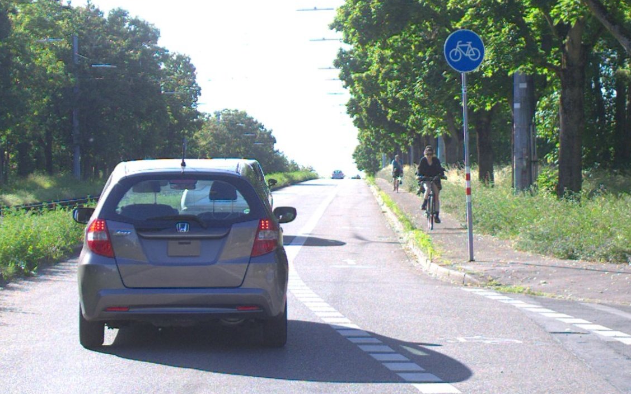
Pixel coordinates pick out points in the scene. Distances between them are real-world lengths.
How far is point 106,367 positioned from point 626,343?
4.68 metres

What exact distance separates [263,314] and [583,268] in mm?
11088

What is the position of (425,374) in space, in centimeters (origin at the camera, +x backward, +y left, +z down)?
(-1342, -77, 123)

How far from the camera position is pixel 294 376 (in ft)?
43.3

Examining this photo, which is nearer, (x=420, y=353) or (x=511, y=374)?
(x=511, y=374)

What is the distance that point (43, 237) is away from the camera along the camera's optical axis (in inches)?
1034

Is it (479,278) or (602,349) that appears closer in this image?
(602,349)

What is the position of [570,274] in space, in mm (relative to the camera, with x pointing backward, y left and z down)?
(-24054, -3182, 963)

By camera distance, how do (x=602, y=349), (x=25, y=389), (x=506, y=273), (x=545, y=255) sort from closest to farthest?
1. (x=25, y=389)
2. (x=602, y=349)
3. (x=506, y=273)
4. (x=545, y=255)

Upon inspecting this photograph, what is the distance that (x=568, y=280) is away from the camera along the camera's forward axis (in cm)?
2353

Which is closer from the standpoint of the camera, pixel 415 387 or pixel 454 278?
pixel 415 387

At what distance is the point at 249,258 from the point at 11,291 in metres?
7.34

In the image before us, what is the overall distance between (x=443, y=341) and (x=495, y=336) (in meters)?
0.66

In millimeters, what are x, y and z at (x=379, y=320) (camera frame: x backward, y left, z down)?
(-17860, -599, 1142)

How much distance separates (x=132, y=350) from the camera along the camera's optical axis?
14946 mm

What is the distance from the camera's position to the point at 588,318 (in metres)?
18.4

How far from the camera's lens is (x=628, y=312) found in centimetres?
1925

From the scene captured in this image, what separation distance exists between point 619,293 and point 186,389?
10420 millimetres

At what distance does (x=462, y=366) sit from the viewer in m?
13.9

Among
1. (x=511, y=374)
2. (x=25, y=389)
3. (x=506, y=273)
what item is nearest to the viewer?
(x=25, y=389)

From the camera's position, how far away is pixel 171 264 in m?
14.2

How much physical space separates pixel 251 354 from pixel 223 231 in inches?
42.7

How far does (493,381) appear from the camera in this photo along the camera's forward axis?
13.0 metres
